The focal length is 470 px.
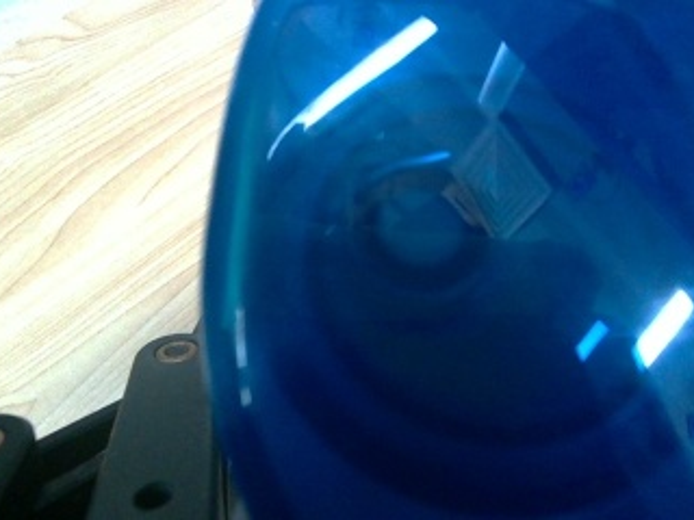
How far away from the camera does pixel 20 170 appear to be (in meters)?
0.228

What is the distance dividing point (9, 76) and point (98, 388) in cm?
19.1

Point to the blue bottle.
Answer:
(506, 284)

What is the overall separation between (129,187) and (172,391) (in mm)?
184

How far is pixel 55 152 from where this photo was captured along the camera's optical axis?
23.3 centimetres

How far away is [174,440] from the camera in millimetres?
60

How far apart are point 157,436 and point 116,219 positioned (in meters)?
0.184

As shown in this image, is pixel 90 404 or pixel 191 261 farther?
pixel 191 261

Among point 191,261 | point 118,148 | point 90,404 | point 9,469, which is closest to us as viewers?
point 9,469

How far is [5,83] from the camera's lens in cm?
25.2

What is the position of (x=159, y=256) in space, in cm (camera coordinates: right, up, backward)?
(-8.5, 0.1, -21.0)

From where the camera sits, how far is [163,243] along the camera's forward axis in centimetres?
21.3

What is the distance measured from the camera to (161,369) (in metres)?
0.073

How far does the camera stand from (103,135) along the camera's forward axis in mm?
238

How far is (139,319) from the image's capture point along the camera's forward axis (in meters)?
0.198

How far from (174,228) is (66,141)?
82 millimetres

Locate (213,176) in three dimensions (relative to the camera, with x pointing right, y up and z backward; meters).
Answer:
(-0.065, 0.041, -0.227)

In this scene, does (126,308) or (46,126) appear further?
(46,126)
